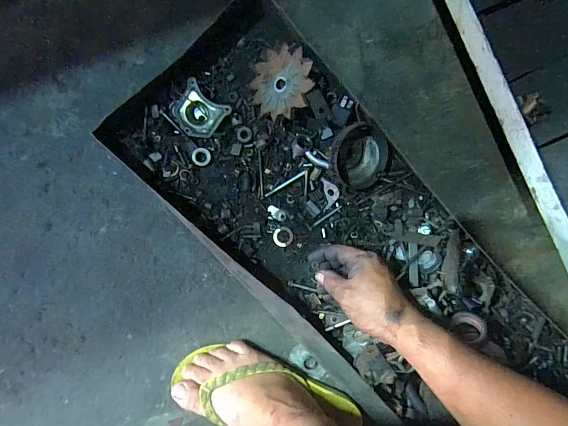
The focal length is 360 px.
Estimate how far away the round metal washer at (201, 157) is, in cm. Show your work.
Edges: (191, 157), (211, 157)
Real size ≈ 3.1 cm
Apparent size = 211 − 191 = 20 px
Depth = focal length × real size / apparent size = 360 × 3.1 / 20 = 55.8 cm
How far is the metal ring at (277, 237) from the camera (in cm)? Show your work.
Edges: (272, 237), (293, 237)
Real size ≈ 3.3 cm
Apparent size = 293 − 272 = 21 px
Depth = focal length × real size / apparent size = 360 × 3.3 / 21 = 56.6 cm
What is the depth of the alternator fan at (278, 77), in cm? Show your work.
Edges: (286, 43), (286, 118)
Real size ≈ 10.7 cm
Apparent size = 118 − 43 = 75 px
Depth = focal length × real size / apparent size = 360 × 10.7 / 75 = 51.4 cm
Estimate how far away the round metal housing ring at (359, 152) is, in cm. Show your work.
Edges: (359, 121), (359, 190)
Real size ≈ 10.4 cm
Apparent size = 190 − 121 = 69 px
Depth = focal length × real size / apparent size = 360 × 10.4 / 69 = 54.3 cm
